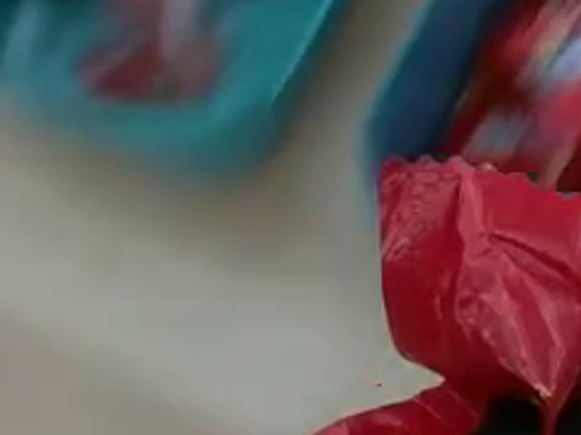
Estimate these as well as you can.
The distance from the camera to pixel (431,433) is 11.2 centimetres.
The depth at the red packet near (497,317) is 9.8 centimetres.
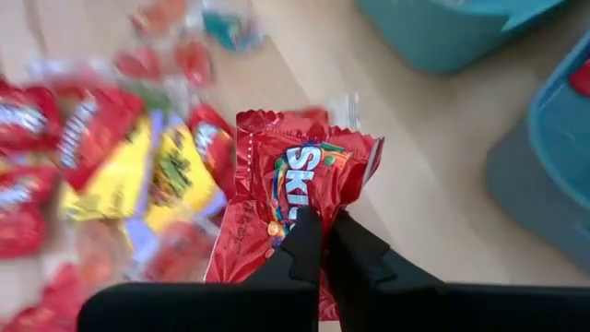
The distance from the camera to pixel (570,152) is 18.4 centimetres.
The depth at pixel (568,86) is 19.4 centimetres.
